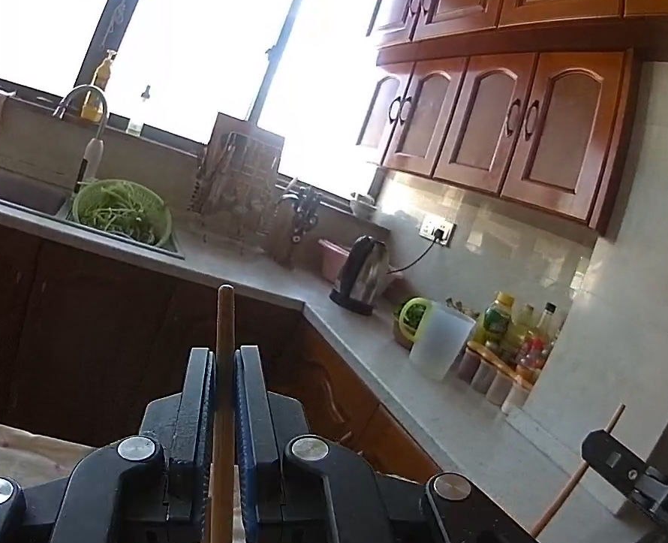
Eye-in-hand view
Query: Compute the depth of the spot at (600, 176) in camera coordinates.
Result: 88.1 cm.
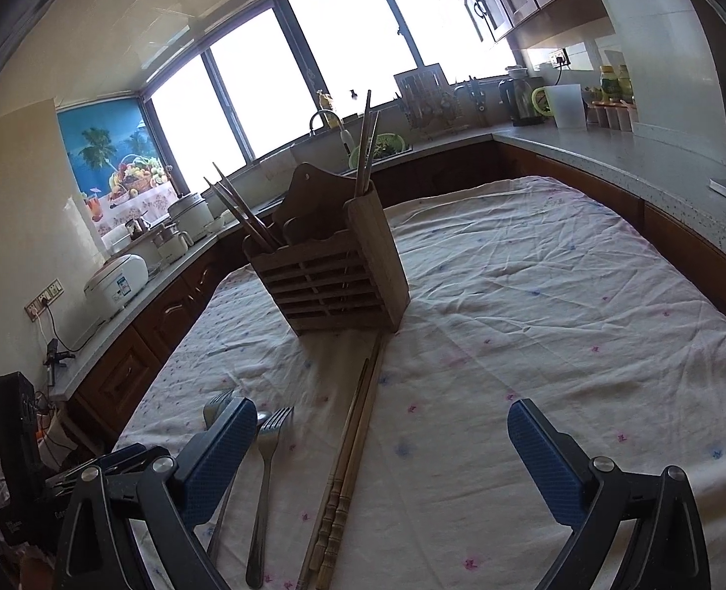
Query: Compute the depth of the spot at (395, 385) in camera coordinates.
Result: 24.9 cm.
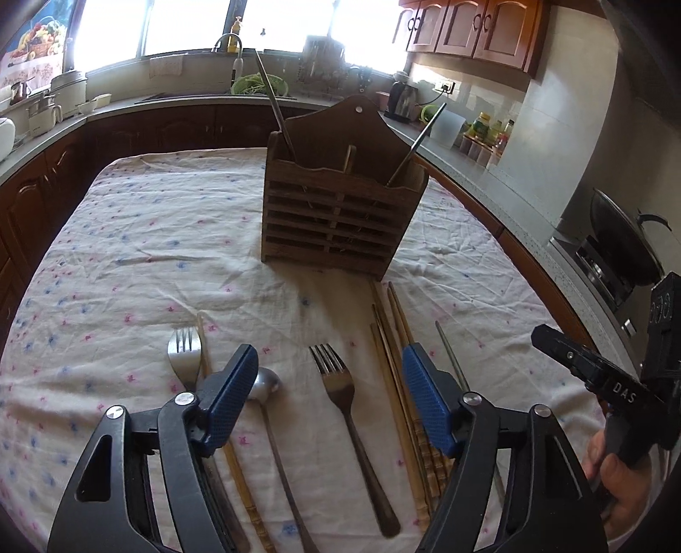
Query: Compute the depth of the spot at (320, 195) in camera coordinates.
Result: 23.1 cm.
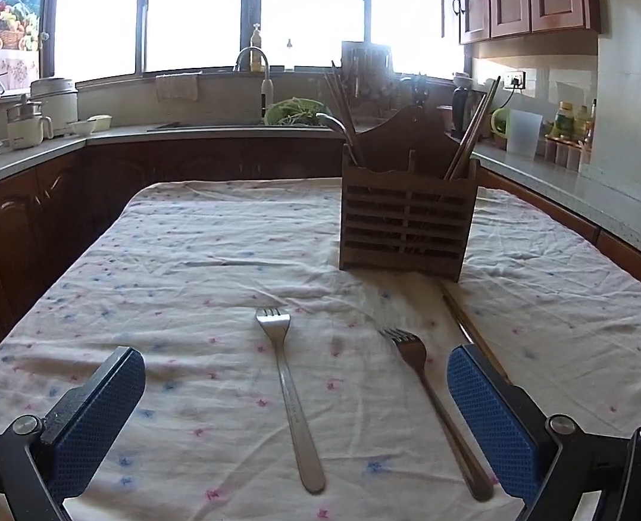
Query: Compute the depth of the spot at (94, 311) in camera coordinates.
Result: 29.7 cm.
